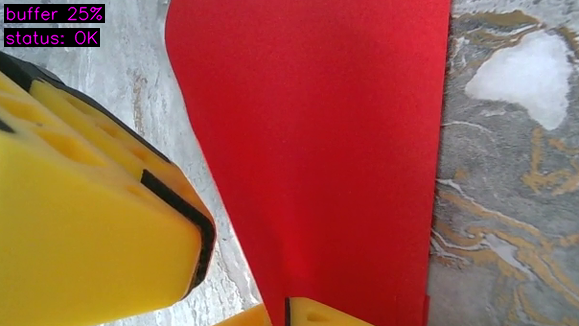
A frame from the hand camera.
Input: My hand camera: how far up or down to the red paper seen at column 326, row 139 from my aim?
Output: up 0.034 m
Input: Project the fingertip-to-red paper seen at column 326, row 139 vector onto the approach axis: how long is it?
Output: 0.037 m
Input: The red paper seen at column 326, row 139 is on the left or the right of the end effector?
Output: right
